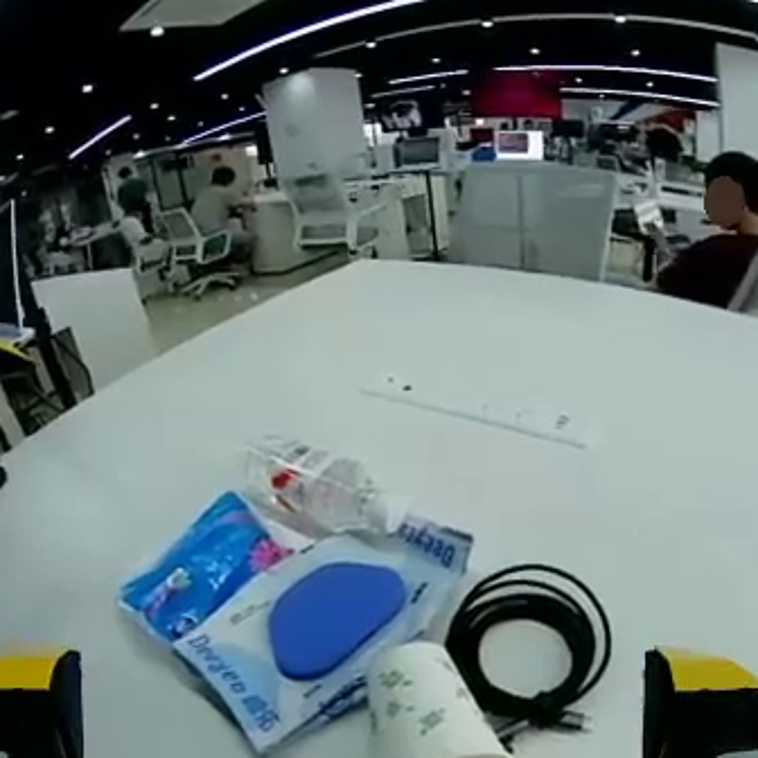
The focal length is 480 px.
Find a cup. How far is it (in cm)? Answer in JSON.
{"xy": [438, 752], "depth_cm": 18.9}
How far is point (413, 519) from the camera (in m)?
0.390
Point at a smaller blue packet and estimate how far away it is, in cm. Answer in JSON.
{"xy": [228, 547], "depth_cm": 38.6}
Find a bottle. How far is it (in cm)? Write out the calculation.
Pixel: (298, 479)
Endpoints: (311, 520), (337, 458)
Apparent size = sqrt((337 - 311)**2 + (520 - 458)**2) = 67 px
Physical size ~ 6.0 cm
Distance = focal length * physical size / apparent size = 480 * 6.0 / 67 = 43.0 cm
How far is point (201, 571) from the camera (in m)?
0.370
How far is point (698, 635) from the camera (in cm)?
26.7
